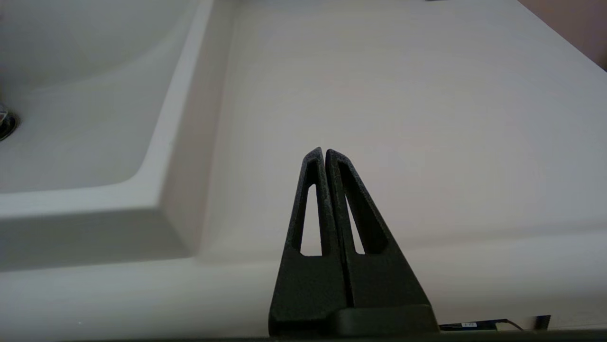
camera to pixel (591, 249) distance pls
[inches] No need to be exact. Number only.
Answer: 7
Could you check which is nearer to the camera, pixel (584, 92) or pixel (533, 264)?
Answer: pixel (533, 264)
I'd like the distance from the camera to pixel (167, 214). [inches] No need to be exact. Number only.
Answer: 6
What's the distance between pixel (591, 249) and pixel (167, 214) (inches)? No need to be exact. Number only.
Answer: 9
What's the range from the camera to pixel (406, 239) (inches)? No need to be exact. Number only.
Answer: 8
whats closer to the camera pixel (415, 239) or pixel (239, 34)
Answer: pixel (415, 239)
